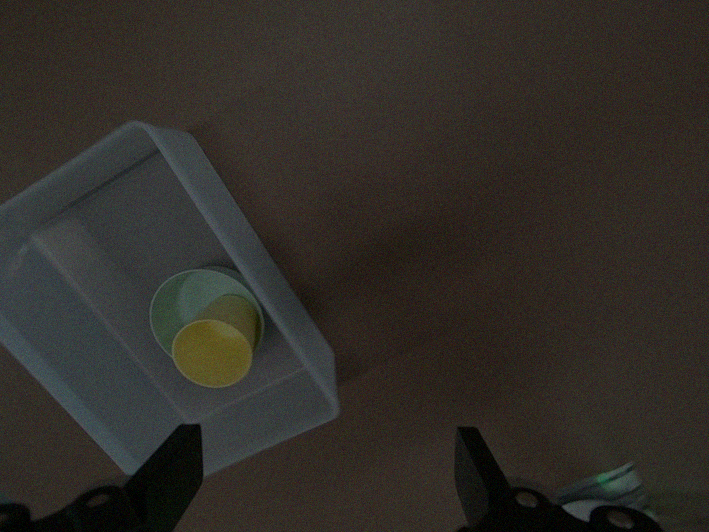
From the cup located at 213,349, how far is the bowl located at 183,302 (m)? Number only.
0.092
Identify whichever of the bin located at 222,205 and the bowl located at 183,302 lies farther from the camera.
bowl
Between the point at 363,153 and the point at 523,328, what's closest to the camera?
point at 363,153
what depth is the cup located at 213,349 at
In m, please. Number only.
0.444
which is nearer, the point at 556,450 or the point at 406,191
point at 406,191
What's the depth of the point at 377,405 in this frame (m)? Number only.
0.548
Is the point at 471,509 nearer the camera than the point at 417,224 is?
yes
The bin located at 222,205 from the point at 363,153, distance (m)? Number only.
0.150
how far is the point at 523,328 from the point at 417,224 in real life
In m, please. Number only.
0.183
